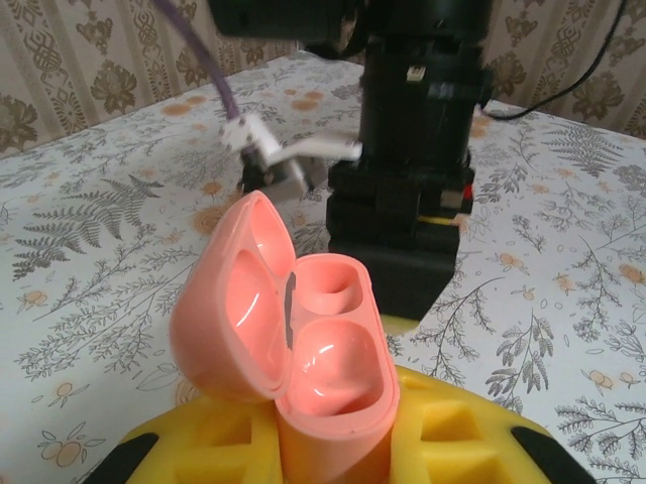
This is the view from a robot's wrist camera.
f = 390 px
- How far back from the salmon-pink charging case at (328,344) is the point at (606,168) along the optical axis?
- 392 mm.
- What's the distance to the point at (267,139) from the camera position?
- 213 mm.
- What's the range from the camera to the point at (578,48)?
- 572 mm.
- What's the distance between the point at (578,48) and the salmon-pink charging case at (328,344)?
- 688 mm.
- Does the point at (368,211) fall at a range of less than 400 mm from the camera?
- Yes.
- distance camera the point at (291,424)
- 61 mm.
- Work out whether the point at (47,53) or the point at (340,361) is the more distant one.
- The point at (47,53).
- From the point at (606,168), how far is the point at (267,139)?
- 453 mm.
